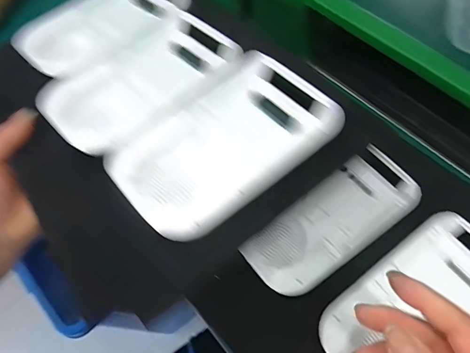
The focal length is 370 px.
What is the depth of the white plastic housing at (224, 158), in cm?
26.8
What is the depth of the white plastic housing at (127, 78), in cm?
31.9
